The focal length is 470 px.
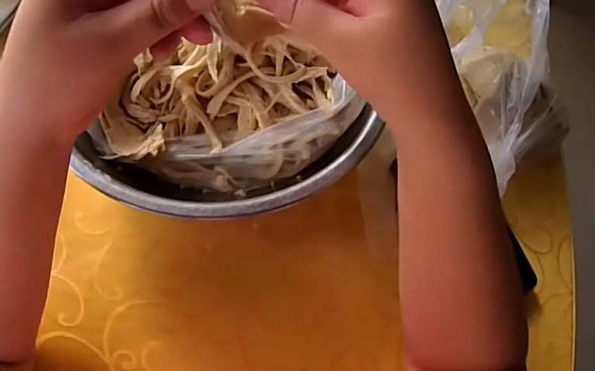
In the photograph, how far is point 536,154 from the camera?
41.9 cm

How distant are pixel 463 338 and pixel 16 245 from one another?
0.28 metres

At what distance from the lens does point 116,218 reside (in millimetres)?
376

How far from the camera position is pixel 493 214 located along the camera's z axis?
0.859 ft

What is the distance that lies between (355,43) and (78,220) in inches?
11.23

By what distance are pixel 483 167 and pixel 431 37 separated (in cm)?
8.3

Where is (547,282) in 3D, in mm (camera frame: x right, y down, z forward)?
(250, 84, 414)

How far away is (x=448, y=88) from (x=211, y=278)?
239 millimetres

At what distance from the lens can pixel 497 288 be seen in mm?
278

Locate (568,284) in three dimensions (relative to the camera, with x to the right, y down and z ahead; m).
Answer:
(0.281, 0.087, 0.420)

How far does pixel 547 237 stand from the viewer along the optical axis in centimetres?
42.8

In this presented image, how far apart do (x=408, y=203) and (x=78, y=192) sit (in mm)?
278

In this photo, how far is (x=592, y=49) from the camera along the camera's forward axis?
147.9 centimetres

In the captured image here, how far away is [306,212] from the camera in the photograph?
40.5 centimetres

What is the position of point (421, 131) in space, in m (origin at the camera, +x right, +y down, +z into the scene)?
(0.062, -0.028, 0.231)

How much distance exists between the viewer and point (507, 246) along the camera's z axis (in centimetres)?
27.9

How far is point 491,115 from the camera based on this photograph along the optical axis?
1.391ft
